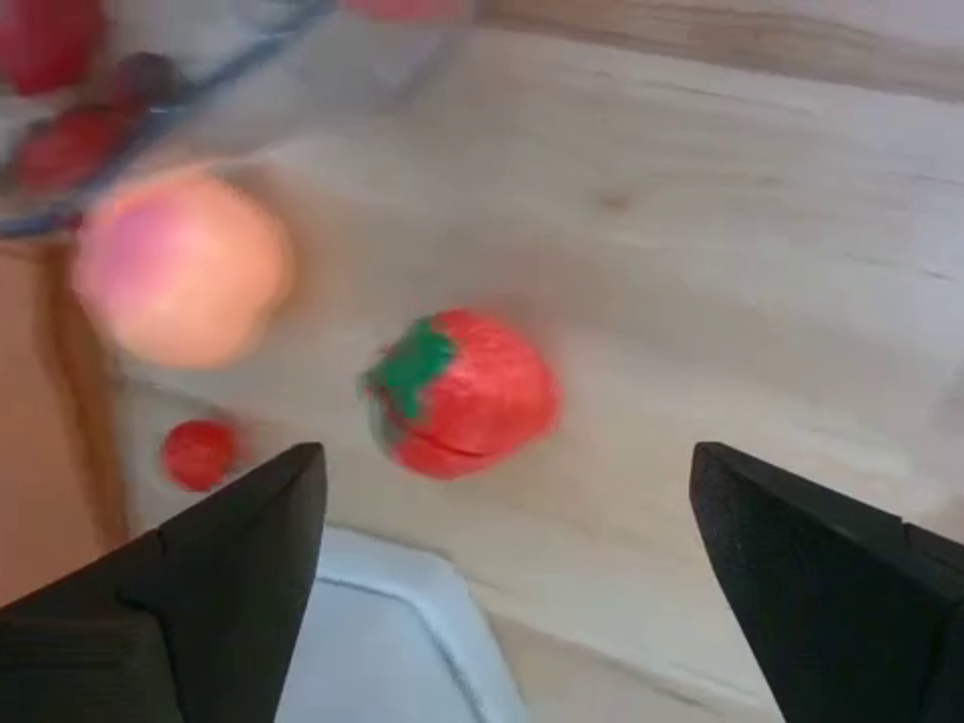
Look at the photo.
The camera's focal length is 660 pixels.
Please say whether the red tomato seen at (41, 37) lies to the right of the robot's hand. True or false?
False.
How much lateral travel brings the tool tip in line with the toy strawberry seen at (460, 382) (centimetres)?
Around 1.2 cm to the left.
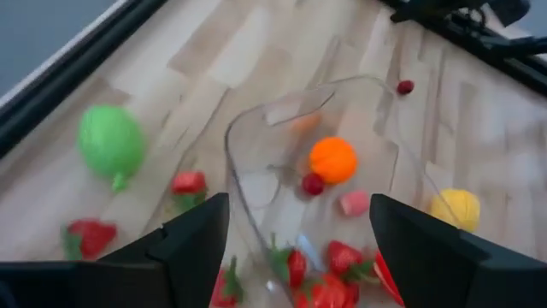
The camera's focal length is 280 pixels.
Please say whether the red strawberry seen at (189, 180) lies to the right of the robot's hand. True or false?
False.
How much lateral travel brings the tool tip in line with the red cherry seen at (312, 180) (centimetres)?
Around 2.8 cm to the right.
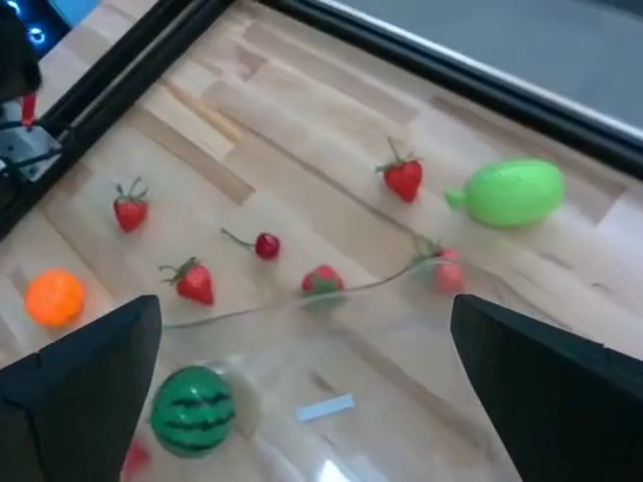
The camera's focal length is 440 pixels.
Please say whether the striped watermelon lies to the right of the robot's hand. True or false?
False.
How much lateral travel brings the tool tip in line with the orange fruit (centimetres)?
Around 21.4 cm to the left.
